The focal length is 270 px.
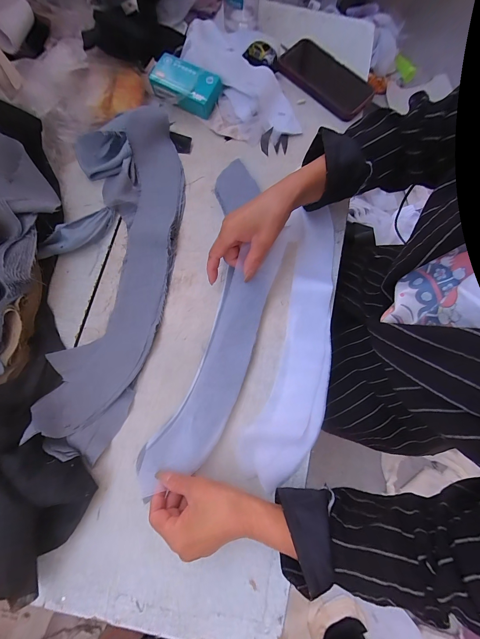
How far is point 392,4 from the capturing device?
37.56 inches

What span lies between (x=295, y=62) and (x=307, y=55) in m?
0.029

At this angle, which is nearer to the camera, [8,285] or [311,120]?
[8,285]

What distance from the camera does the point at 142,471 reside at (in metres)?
0.324

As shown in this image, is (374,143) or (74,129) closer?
(374,143)

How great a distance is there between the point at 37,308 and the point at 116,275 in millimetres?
108

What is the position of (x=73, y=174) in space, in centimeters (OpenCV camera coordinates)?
(-26.3, -22.9, 42.0)

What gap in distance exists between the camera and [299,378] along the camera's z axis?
0.363 m

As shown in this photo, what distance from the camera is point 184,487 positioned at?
0.295 m

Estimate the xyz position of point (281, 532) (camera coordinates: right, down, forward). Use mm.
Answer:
(42, 214, 268)

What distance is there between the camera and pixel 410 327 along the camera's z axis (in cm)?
26.3

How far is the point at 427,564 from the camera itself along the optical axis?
0.244 meters

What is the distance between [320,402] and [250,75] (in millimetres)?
533

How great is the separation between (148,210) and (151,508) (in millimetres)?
390

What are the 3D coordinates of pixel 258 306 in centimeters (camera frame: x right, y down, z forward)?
(2.5, -1.8, 36.2)

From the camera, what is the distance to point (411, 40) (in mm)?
982

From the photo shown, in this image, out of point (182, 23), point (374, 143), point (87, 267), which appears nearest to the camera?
point (374, 143)

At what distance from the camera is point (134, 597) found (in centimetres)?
31.3

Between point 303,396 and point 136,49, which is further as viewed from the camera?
point 136,49

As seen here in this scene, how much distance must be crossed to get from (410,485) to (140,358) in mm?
853

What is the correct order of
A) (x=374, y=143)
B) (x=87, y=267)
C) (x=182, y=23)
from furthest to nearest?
(x=182, y=23) → (x=87, y=267) → (x=374, y=143)

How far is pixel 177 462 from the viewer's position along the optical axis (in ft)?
1.073

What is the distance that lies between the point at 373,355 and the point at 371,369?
2.2cm
